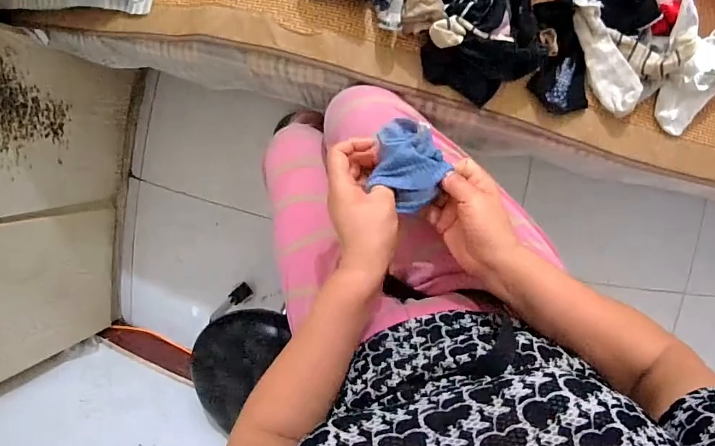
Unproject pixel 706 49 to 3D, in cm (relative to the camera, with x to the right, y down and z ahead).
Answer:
(48.1, -22.5, 45.1)

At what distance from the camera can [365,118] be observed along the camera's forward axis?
1.718 ft

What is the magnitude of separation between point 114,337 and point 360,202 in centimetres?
108.0

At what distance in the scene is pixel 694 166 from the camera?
50.8 centimetres

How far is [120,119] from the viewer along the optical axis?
39.51 inches

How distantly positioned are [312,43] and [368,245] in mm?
307

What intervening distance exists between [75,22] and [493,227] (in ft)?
2.422

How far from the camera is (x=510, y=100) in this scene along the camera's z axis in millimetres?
535

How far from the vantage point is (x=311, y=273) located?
0.574m

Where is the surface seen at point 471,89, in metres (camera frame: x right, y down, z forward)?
(0.140, -0.165, 0.527)

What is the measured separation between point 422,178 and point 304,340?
0.190m

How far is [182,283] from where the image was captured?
3.768 feet

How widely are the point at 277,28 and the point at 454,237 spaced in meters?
0.368

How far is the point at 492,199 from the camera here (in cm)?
41.0

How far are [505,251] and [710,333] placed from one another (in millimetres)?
840

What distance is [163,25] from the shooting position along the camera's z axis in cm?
59.6

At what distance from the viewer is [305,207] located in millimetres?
575

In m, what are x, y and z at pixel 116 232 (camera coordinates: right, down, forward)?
(-0.668, 0.053, 1.122)
